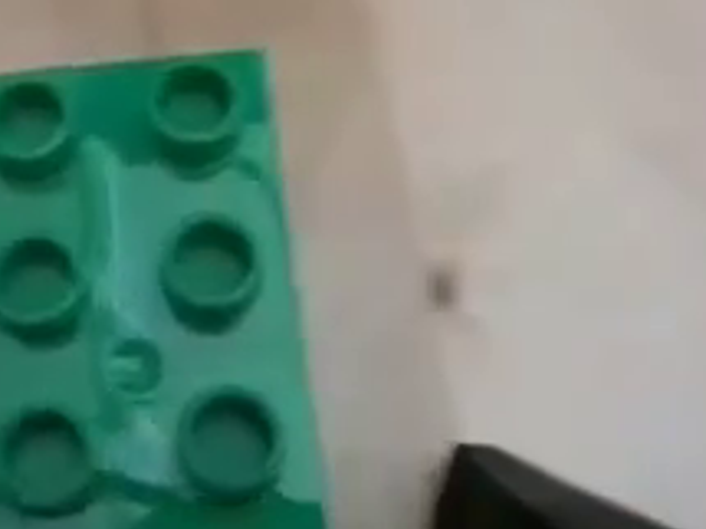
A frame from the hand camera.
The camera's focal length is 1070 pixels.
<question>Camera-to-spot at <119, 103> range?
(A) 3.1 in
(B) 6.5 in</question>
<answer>A</answer>
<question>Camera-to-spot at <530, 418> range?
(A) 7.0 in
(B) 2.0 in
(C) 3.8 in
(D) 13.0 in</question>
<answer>C</answer>
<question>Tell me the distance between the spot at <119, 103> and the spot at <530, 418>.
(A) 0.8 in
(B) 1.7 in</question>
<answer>B</answer>
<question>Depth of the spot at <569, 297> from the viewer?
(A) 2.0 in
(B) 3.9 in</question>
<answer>B</answer>
